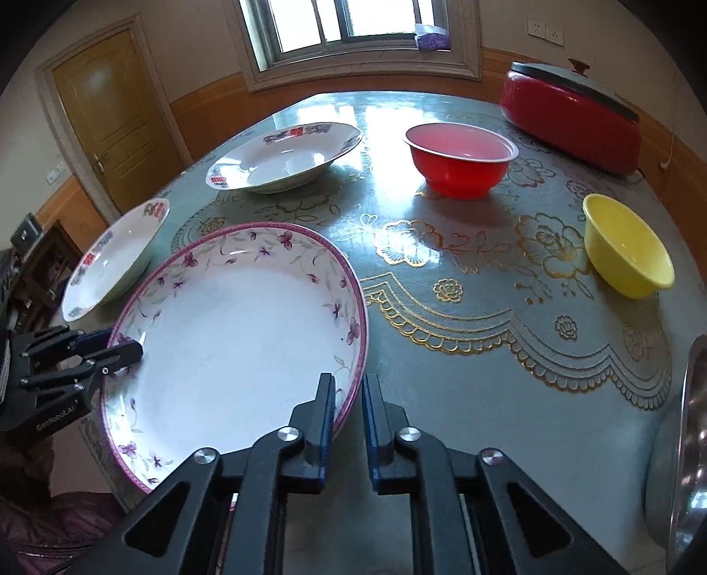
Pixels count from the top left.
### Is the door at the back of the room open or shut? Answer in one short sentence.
The door is shut.

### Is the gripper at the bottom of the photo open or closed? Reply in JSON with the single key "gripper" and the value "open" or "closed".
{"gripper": "open"}

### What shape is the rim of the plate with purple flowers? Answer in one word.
Round

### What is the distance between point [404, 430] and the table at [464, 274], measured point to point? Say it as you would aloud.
fourteen centimetres

